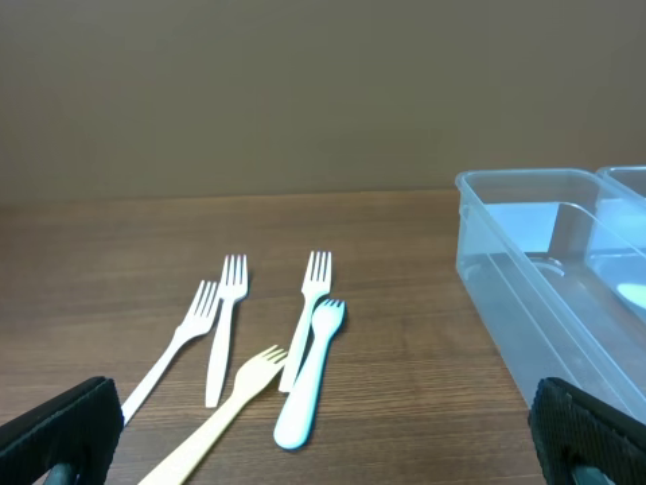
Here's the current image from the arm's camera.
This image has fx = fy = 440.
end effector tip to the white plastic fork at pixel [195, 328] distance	0.306m.
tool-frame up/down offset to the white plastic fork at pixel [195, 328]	0.158m down.
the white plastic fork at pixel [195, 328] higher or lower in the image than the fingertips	Higher.
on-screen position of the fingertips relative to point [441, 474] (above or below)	Above.
